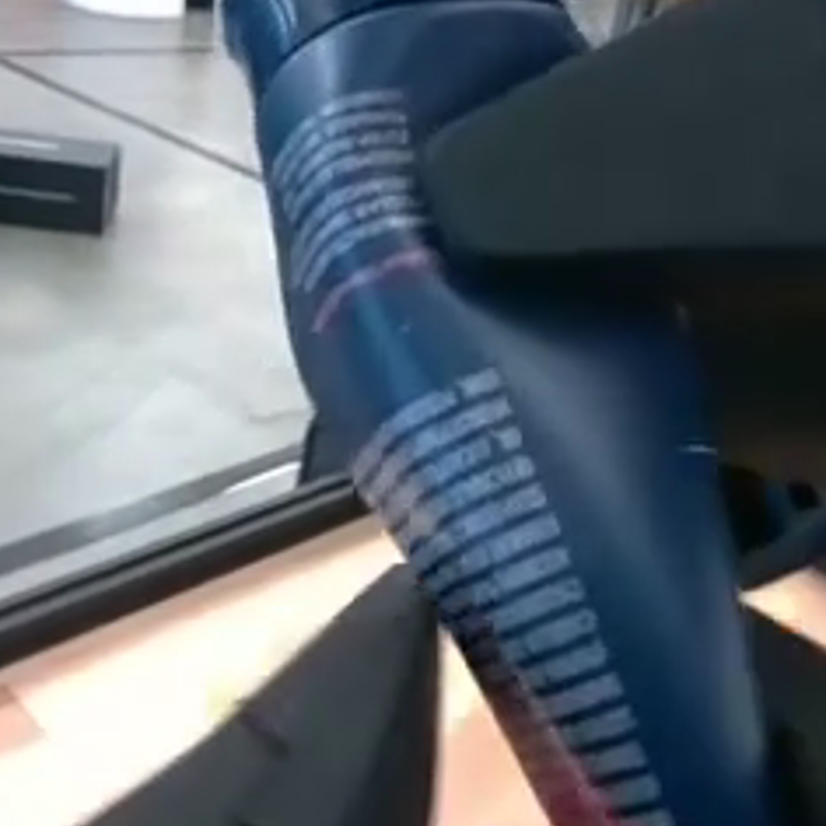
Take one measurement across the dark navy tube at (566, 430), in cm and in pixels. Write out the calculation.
True span ≈ 2.8 cm
Edges: (366, 498), (697, 386)
Span in the image = sqrt((697 - 366)^2 + (498 - 386)^2) = 349 px
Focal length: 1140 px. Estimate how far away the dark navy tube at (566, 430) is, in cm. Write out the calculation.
Distance = focal length * true span / span in the image = 1140 * 2.8 / 349 = 9.1 cm
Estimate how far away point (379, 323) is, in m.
0.09
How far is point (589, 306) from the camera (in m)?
0.09
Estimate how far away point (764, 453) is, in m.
0.13
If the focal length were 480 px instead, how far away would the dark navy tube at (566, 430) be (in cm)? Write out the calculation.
Distance = focal length * true span / span in the image = 480 * 2.8 / 349 = 3.9 cm
